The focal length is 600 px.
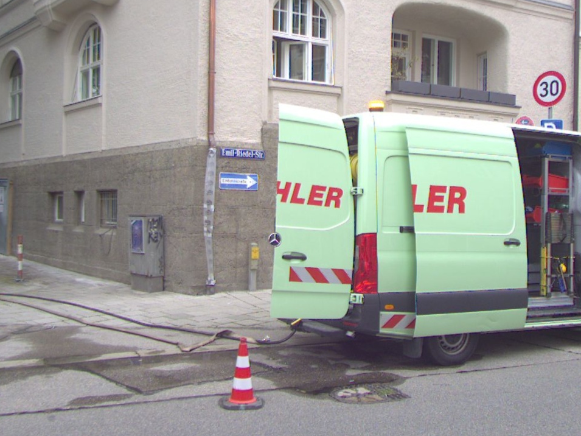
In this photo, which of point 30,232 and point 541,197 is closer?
point 541,197

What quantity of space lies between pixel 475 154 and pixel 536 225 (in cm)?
160

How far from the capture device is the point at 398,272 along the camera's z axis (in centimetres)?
609

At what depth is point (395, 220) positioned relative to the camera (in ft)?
20.0

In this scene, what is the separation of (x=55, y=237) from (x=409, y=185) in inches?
463

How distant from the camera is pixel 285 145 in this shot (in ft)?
18.9

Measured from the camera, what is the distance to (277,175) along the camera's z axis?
224 inches

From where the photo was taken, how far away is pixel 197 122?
1121 centimetres

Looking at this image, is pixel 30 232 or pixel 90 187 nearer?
pixel 90 187

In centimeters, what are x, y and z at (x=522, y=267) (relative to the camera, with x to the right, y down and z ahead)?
(252, 51, 663)

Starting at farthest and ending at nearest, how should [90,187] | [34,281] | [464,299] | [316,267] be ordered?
[90,187], [34,281], [464,299], [316,267]

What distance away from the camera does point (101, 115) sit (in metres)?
13.7

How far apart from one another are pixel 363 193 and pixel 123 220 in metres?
8.14

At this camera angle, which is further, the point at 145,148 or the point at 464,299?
the point at 145,148

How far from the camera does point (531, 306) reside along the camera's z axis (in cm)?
719

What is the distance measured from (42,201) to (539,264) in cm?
1289

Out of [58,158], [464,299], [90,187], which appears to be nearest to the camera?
[464,299]

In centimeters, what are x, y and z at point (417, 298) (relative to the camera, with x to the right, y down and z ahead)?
(126, 78, 605)

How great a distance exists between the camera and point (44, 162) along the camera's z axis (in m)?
15.8

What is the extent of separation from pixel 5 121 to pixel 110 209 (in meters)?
6.67

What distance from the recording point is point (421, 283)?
600 centimetres

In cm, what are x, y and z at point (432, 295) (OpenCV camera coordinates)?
(144, 75, 616)

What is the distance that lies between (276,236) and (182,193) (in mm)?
6001
